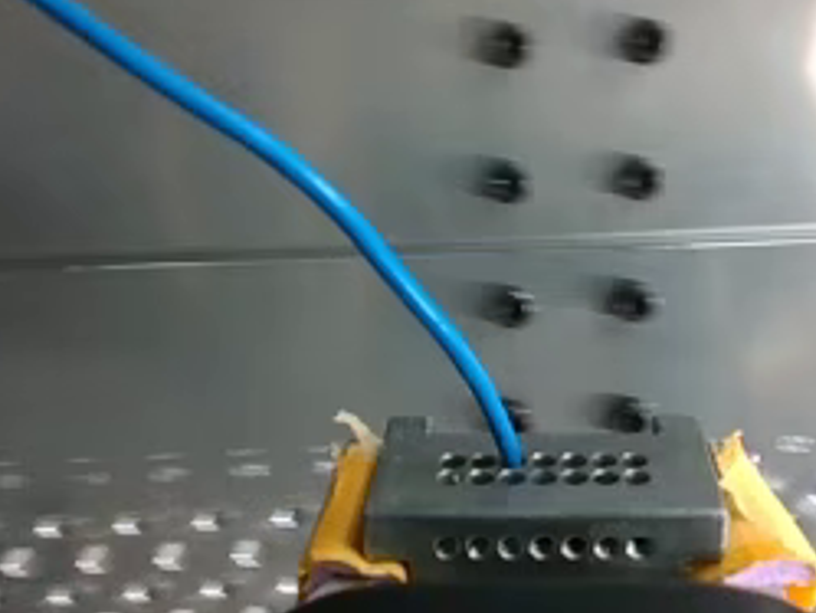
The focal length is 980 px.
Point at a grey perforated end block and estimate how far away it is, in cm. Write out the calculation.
Position in the image: (611, 506)
Edge pixels: (368, 498), (719, 498)
Size in pixels = 719 − 368 = 351 px
Actual size ≈ 3.9 cm
Distance = focal length × actual size ÷ size in pixels = 980 × 3.9 ÷ 351 = 10.9 cm
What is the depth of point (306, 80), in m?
0.22
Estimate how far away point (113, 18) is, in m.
0.22
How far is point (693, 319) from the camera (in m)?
0.24
